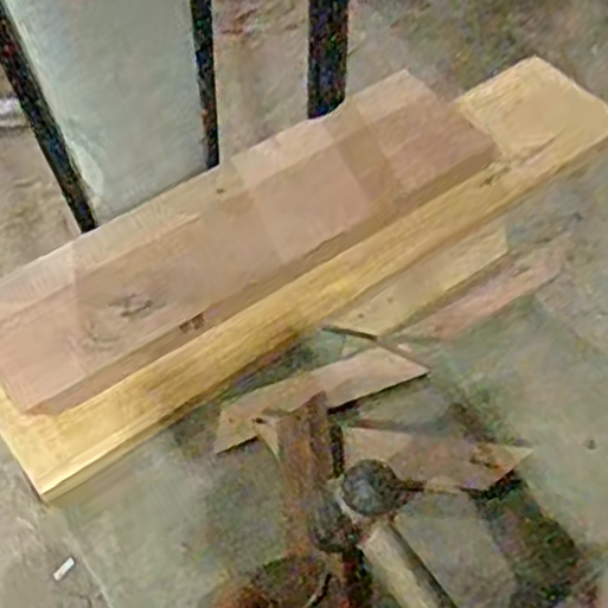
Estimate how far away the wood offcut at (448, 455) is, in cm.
53.6
